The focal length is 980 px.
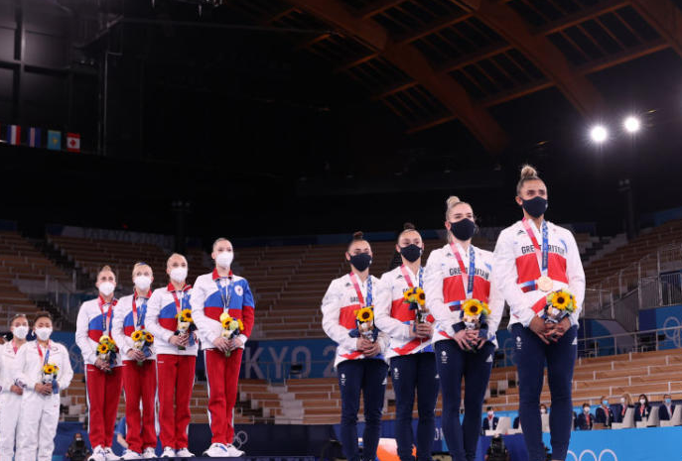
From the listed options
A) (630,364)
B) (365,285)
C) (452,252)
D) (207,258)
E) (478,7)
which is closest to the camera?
(452,252)

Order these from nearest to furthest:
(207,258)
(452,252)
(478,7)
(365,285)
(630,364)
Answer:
(452,252) → (365,285) → (630,364) → (478,7) → (207,258)

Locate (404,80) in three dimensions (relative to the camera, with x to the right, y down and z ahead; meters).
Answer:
(2.24, -5.30, 34.60)

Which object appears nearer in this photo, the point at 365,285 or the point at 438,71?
the point at 365,285

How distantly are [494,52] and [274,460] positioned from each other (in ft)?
77.5

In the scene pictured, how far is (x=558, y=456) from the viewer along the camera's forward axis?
6.44m

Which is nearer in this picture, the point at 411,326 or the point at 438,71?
the point at 411,326

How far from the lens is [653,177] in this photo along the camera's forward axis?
32118 millimetres

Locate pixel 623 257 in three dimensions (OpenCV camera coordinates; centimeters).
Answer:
(914, 86, 3186)

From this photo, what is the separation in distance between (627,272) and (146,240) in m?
17.1

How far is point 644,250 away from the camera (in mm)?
31544

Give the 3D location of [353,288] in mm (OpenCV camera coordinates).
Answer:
(113, 509, 8658)

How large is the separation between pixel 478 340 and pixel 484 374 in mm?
400

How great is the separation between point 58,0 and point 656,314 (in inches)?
819

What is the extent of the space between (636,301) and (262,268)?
13475mm

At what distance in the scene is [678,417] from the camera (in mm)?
17046

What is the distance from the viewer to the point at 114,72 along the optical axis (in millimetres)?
32179

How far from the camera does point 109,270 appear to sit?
11.2 metres

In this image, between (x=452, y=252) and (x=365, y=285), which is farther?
(x=365, y=285)

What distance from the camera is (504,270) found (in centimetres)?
666

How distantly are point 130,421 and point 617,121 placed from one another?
2319 centimetres

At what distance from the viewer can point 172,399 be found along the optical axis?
32.6ft

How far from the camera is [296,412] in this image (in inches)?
1099
